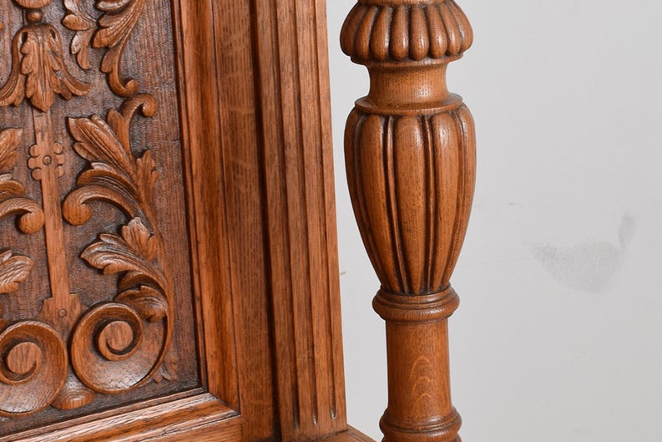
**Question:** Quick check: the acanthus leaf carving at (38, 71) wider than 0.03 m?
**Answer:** yep

